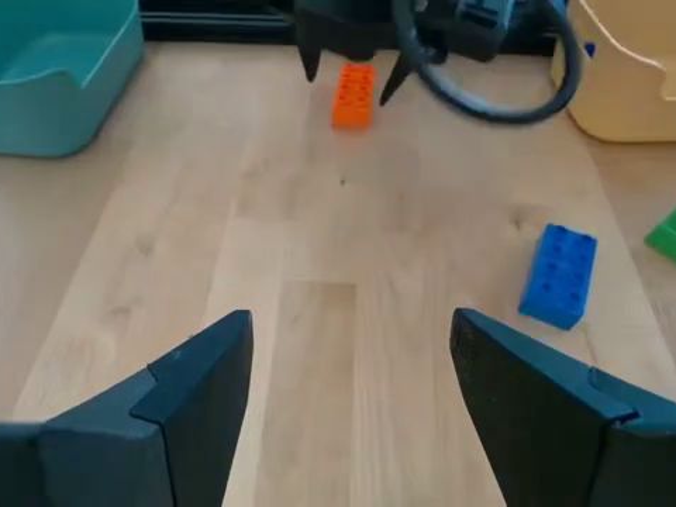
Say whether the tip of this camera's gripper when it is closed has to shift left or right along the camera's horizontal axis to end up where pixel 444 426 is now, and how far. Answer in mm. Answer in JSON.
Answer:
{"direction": "right", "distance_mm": 53}

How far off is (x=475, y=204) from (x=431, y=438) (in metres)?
0.174

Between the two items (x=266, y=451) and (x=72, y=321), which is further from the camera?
(x=72, y=321)

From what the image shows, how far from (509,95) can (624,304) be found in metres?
0.218

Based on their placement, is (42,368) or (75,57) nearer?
(42,368)

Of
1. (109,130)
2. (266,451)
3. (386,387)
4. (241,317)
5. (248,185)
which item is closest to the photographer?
(241,317)

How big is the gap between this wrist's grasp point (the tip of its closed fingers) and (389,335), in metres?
0.171

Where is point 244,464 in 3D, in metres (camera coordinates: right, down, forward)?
(-0.048, 0.108, 0.229)

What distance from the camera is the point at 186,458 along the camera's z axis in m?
0.065

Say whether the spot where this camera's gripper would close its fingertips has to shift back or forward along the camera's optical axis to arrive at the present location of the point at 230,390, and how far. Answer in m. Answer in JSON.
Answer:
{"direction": "back", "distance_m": 0.024}

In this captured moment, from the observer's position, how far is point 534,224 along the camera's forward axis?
0.333 metres

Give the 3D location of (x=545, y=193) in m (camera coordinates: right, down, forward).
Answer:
(0.155, -0.045, 0.351)

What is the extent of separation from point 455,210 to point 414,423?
15.9cm

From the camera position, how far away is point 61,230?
313mm

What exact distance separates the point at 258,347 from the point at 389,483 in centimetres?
10.2

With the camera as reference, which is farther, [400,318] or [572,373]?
[400,318]

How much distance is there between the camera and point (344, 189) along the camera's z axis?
34.7cm

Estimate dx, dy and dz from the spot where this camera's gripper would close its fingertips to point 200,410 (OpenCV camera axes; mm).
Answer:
(-25, 4, -40)

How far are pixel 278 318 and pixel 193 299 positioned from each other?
2.22 inches

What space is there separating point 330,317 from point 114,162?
0.718ft

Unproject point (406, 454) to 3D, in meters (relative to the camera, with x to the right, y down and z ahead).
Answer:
(0.035, 0.104, 0.237)

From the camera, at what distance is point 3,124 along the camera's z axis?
0.315 meters

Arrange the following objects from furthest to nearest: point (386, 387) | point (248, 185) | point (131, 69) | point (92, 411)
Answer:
1. point (131, 69)
2. point (248, 185)
3. point (386, 387)
4. point (92, 411)

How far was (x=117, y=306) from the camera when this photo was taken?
27.9cm

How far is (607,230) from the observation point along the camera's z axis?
1.092ft

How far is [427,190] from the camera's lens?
0.349 m

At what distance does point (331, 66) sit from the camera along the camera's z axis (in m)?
0.441
